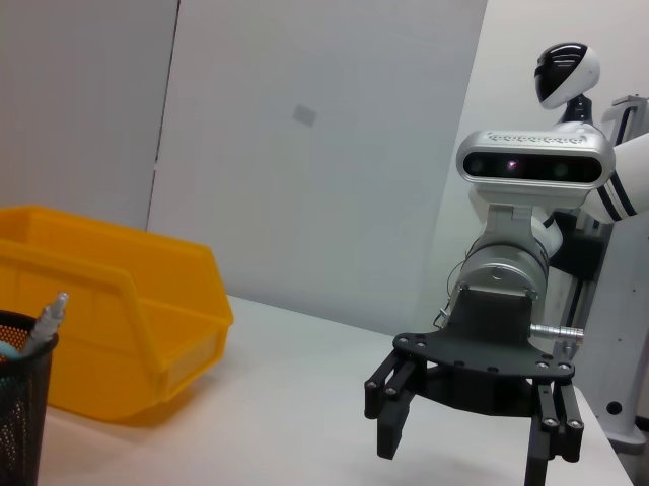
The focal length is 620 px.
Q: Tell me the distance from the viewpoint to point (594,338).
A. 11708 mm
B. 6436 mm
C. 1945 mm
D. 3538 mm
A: C
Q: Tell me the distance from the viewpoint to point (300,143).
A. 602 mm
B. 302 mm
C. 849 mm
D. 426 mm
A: C
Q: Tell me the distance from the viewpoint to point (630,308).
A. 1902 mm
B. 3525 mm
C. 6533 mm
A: A
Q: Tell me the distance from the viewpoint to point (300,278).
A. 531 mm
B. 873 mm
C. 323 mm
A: B
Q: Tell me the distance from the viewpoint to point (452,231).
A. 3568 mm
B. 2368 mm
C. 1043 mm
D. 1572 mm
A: B
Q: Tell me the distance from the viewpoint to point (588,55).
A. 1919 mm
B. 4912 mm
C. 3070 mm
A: A
